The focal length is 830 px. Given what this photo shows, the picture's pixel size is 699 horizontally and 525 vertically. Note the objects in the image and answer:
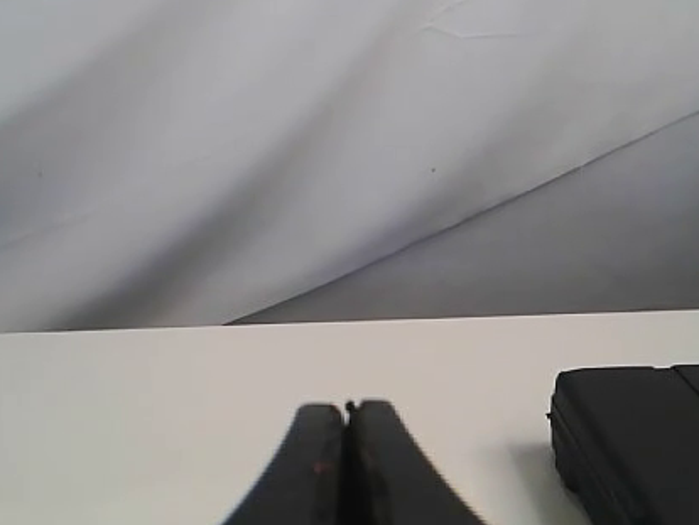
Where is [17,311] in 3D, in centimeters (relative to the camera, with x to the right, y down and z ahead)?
(-37.4, 5.5, 93.6)

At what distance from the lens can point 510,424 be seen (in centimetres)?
55.7

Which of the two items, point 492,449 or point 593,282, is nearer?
point 492,449

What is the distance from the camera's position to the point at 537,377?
616mm

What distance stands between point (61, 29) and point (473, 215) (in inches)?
19.07

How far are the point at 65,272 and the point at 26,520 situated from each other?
499 mm

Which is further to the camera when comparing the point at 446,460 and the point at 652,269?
the point at 652,269

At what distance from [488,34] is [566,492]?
55.3 centimetres

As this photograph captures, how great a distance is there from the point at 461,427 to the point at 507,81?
48.0 cm

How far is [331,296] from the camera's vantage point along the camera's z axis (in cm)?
97.6

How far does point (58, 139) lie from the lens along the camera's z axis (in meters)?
0.880

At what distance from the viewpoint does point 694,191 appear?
0.976m

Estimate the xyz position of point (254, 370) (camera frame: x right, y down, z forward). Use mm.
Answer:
(-73, 82, 631)

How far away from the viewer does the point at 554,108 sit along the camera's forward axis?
3.032 feet

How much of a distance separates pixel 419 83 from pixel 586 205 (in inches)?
9.68

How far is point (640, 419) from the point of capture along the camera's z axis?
45.6 centimetres

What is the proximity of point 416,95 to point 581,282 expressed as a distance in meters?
0.310

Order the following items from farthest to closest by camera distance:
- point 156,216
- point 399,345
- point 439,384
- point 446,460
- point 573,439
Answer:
point 156,216, point 399,345, point 439,384, point 446,460, point 573,439

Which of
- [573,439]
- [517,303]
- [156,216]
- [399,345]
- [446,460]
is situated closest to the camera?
[573,439]

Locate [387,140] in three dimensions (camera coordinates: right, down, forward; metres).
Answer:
(0.042, -0.133, 0.915)

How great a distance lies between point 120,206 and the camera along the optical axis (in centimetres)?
90.8

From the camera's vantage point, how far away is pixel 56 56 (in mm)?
859
